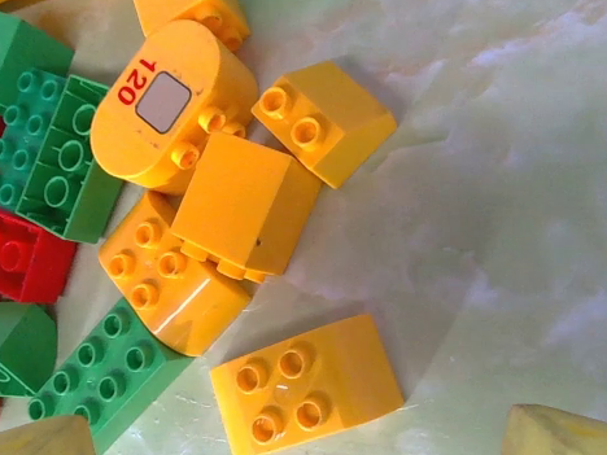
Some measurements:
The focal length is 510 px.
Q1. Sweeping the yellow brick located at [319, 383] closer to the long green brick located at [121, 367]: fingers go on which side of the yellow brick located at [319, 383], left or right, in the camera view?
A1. right

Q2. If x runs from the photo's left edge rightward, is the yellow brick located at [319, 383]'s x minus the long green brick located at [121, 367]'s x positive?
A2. yes

